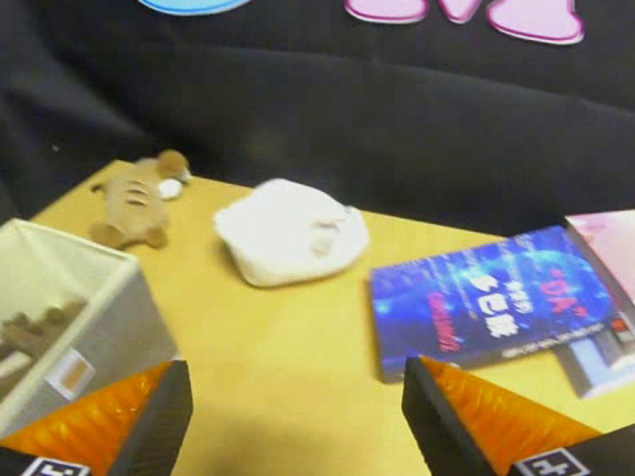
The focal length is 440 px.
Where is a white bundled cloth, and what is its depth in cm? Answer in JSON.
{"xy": [296, 238], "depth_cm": 51.2}
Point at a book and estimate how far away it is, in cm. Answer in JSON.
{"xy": [498, 302], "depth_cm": 43.1}
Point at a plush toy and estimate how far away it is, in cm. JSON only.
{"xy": [136, 218], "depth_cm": 62.7}
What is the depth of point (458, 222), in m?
0.736
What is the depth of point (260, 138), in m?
0.783
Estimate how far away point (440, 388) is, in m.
0.118
